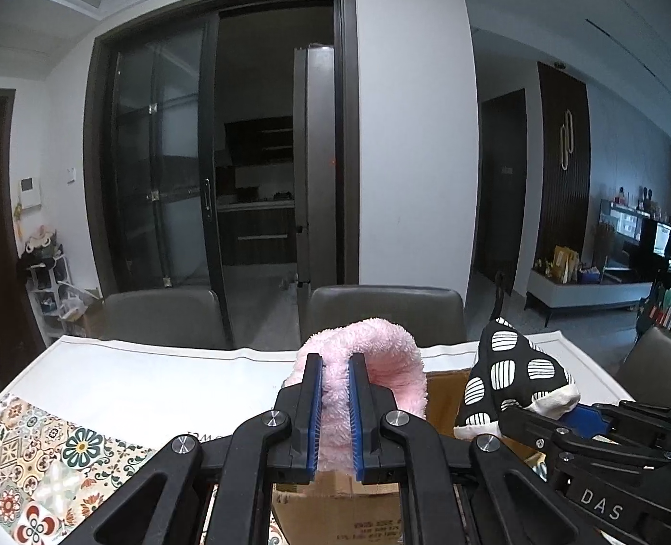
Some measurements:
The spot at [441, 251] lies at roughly 1.39 metres from the camera.
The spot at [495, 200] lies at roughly 2.86 metres from the camera.
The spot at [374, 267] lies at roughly 1.41 metres from the camera.
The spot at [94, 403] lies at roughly 0.39 metres from the camera.
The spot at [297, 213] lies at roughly 1.59 metres from the camera.
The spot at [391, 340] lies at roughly 0.13 metres from the camera.
